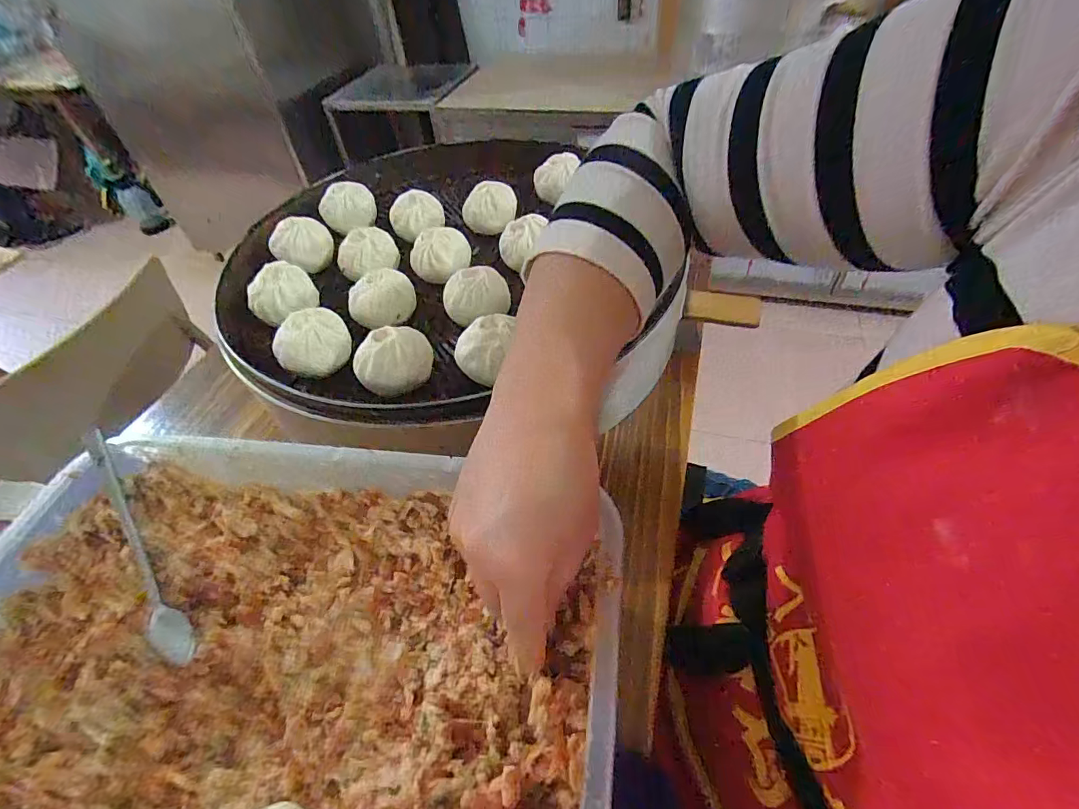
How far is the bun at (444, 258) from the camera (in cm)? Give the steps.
Opposite edges: (409, 255), (471, 255)
Actual span across the line of sight ~ 7.0 cm
Apparent span = 471 - 409 = 62 px
Focal length ~ 480 px
Depth = focal length * actual span / apparent span = 480 * 7.0 / 62 = 54.2 cm
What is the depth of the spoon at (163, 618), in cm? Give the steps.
Opposite edges: (88, 444), (190, 661)
Actual span across the line of sight ~ 15.6 cm
Apparent span = sqrt((190 - 88)**2 + (661 - 444)**2) = 240 px
Depth = focal length * actual span / apparent span = 480 * 15.6 / 240 = 31.2 cm
